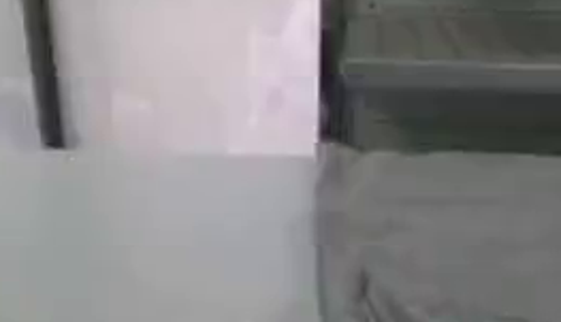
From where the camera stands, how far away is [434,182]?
1.539ft

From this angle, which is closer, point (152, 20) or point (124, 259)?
point (124, 259)

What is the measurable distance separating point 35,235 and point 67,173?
0.285ft

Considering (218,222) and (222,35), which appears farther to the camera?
(222,35)

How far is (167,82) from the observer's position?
1707 mm

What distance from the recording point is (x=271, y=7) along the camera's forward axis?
160.0cm

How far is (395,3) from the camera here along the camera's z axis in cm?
135.5

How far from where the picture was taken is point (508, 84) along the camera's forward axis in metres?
1.012

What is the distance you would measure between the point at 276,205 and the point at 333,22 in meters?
0.521

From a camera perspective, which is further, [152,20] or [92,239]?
[152,20]

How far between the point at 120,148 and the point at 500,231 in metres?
1.479

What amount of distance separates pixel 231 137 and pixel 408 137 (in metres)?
0.489

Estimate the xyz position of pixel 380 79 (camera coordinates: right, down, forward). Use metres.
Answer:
(0.150, -0.119, 1.031)

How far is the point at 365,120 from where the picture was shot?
1413 millimetres

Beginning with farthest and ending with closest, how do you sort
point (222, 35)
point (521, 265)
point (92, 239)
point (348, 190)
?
point (222, 35), point (348, 190), point (92, 239), point (521, 265)

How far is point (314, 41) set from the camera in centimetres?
159.7

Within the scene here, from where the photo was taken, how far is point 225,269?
0.371m

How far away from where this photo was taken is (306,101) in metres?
1.658

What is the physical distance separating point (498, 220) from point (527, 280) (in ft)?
0.221

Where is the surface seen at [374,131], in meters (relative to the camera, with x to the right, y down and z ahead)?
(0.194, -0.060, 1.418)

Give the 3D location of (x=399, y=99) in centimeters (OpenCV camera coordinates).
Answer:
(24.1, -12.3, 138.8)

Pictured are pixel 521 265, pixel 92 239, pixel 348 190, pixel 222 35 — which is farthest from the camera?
pixel 222 35

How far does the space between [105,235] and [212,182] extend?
0.090 m
